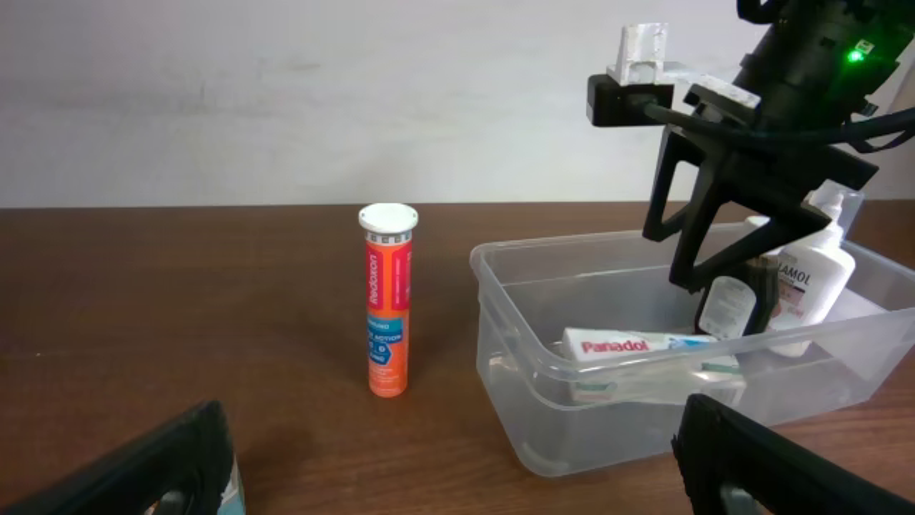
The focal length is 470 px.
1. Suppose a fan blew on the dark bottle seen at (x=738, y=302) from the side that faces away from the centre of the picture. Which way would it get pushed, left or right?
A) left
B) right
A
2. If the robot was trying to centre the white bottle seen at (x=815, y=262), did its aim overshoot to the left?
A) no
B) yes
B
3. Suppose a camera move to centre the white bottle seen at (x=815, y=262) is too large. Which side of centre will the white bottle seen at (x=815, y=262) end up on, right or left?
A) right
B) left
B
